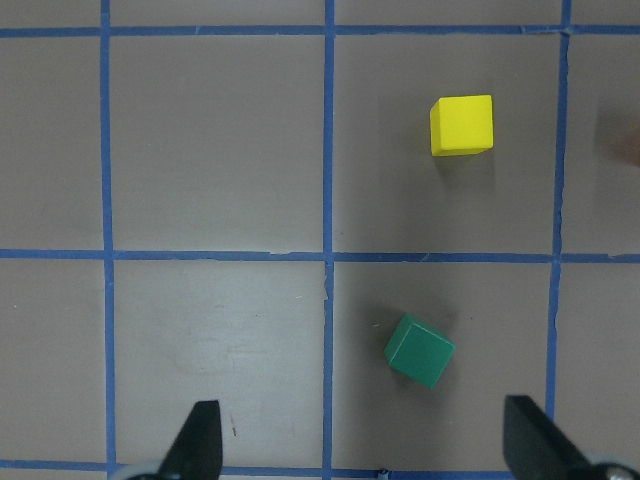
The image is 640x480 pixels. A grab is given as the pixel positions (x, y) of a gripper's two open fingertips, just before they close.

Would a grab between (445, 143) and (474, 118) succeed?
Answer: No

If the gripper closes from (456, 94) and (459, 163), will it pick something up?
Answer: Yes

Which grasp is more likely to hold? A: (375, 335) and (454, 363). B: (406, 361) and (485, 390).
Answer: A

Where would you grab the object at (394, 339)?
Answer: [[380, 329], [450, 368]]

